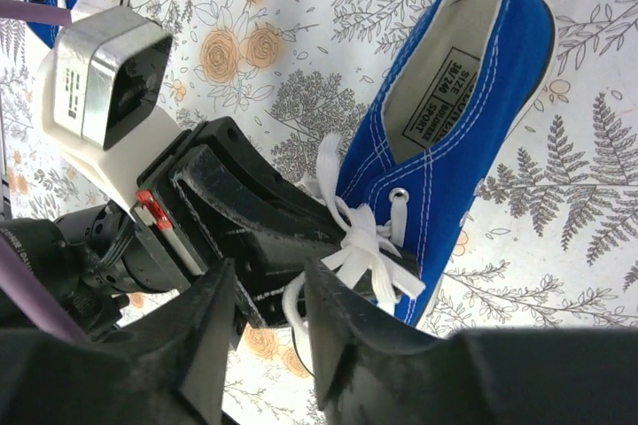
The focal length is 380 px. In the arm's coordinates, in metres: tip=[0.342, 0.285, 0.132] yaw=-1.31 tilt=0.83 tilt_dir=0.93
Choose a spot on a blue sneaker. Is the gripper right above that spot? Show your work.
Blue sneaker: at (435, 88)
Going straight down, the gripper lands at: (305, 244)
Gap right in the picture ≈ 0.032 m
Gap up in the picture ≈ 0.069 m
Picture right, in the arm's axes = (cos(yaw), sin(yaw)) = (cos(-1.31), sin(-1.31)) = (0.258, -0.966)
Picture up, in the arm's axes = (-sin(yaw), cos(yaw)) = (0.966, 0.258)
Move = gap right × picture right + gap up × picture up = 0.032 × (0.258, -0.966) + 0.069 × (0.966, 0.258) = (0.075, -0.013) m
New position = tip + move = (0.342, 0.285) + (0.075, -0.013) = (0.417, 0.272) m
Length of the move = √(0.075² + (-0.013)²) = 0.076 m
Lined up (within 0.02 m)? 0.076 ≥ 0.02, so no
